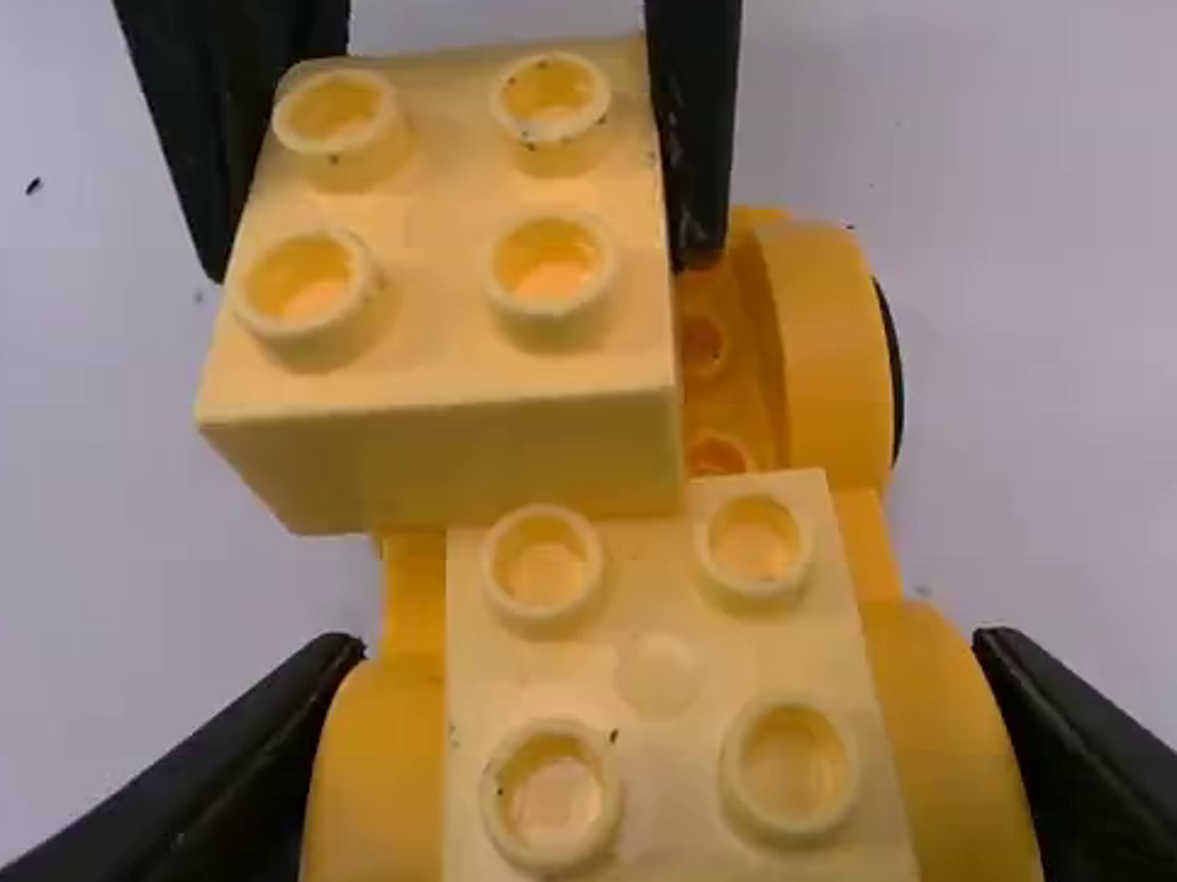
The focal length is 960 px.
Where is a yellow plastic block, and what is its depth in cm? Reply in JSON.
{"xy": [444, 344], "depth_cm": 6.6}
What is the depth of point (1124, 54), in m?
0.181
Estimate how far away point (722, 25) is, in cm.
7.4
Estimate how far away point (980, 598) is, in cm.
11.6
